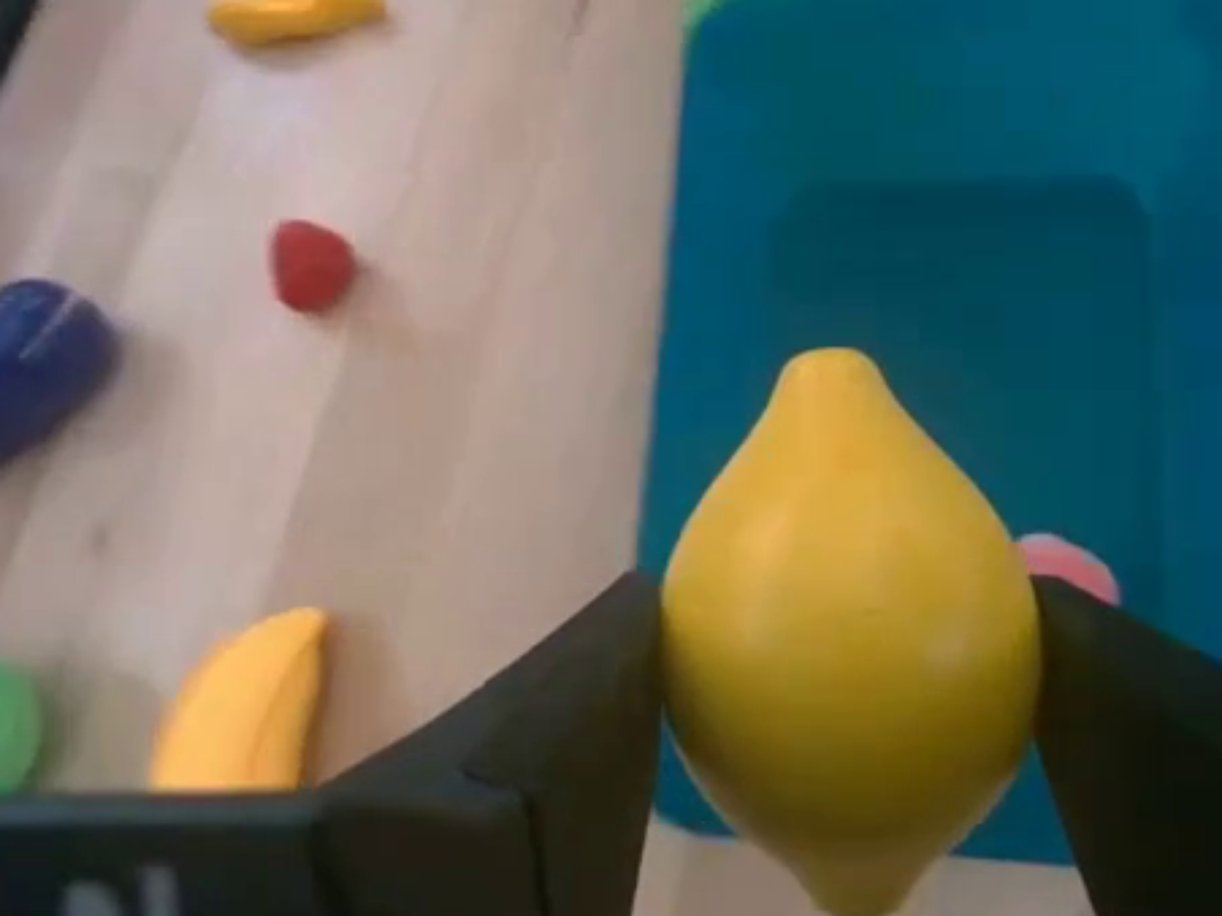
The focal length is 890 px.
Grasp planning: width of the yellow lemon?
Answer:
It's about 5 centimetres across.
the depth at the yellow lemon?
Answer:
Looks like 9 centimetres.
